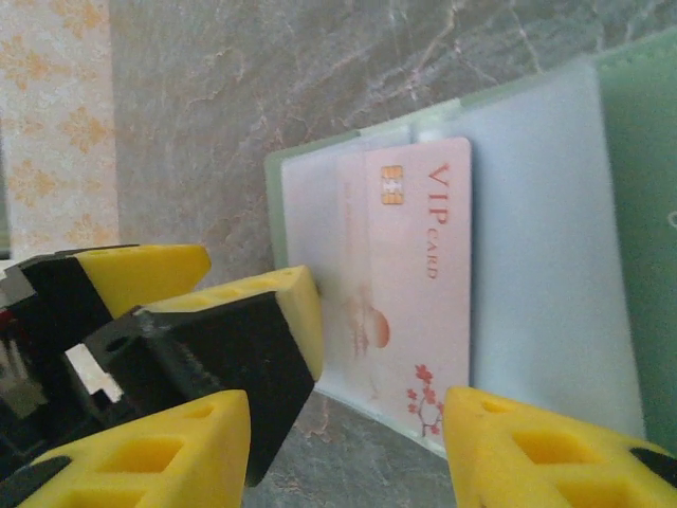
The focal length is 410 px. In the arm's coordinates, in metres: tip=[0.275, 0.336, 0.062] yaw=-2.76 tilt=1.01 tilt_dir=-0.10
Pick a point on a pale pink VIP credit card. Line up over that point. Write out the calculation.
Pale pink VIP credit card: at (423, 275)
Spot straight below the gripper: (456, 371)
Offset right in the picture ≈ -0.010 m
Offset up in the picture ≈ 0.026 m
Picture right, in the arm's axes = (cos(yaw), sin(yaw)) = (cos(-2.76), sin(-2.76)) = (-0.928, -0.372)
Picture up, in the arm's axes = (-sin(yaw), cos(yaw)) = (0.372, -0.928)
Move = offset right × picture right + offset up × picture up = -0.010 × (-0.928, -0.372) + 0.026 × (0.372, -0.928) = (0.019, -0.020) m
New position = tip + move = (0.275, 0.336) + (0.019, -0.020) = (0.294, 0.316) m
Distance to move = √(0.019² + (-0.020)²) = 0.028 m
Lined up to begin with (within 0.02 m)? 0.028 ≥ 0.02, so no
